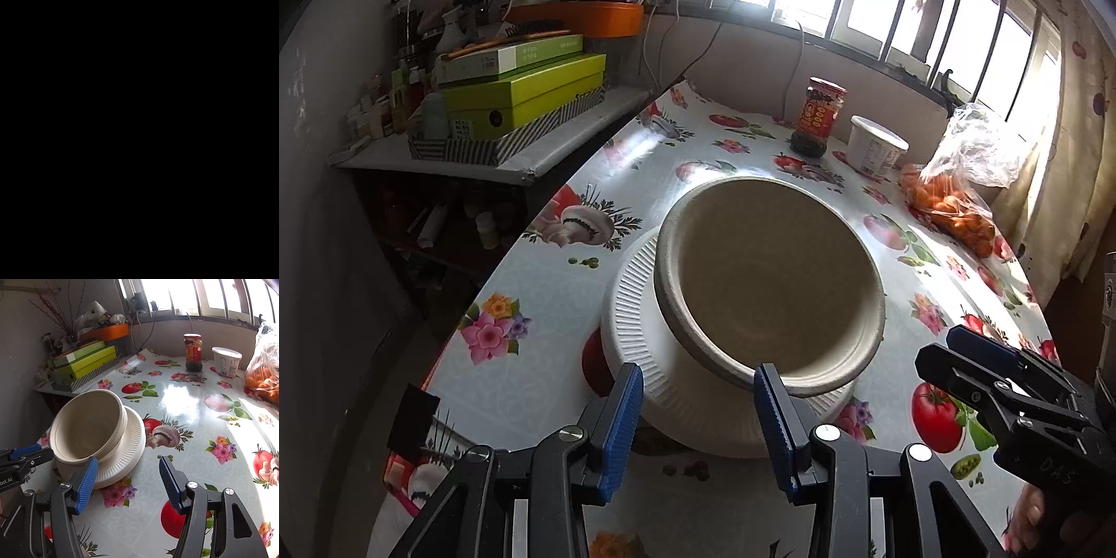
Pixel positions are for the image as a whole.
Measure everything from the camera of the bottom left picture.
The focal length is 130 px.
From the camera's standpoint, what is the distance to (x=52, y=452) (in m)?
0.147

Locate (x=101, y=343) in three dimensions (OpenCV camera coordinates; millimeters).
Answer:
(-188, -396, 591)

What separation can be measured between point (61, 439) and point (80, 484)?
0.147 meters

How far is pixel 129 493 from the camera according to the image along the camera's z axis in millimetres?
165

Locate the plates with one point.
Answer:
[128,451]

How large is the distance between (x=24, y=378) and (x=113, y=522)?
3.669 feet

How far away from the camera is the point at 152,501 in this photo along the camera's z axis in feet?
0.494

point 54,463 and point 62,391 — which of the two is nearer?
point 54,463

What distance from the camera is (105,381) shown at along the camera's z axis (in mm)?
442

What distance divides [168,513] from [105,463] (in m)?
0.119

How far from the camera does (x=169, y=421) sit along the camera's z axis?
264mm

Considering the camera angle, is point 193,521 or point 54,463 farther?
point 54,463

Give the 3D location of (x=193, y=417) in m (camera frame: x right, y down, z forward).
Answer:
(0.112, -0.004, 0.261)

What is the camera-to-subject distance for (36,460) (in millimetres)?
121

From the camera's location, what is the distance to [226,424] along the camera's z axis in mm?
228

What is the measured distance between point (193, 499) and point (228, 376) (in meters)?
0.475

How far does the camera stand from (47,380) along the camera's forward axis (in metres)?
0.789

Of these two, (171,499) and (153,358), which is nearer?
(171,499)
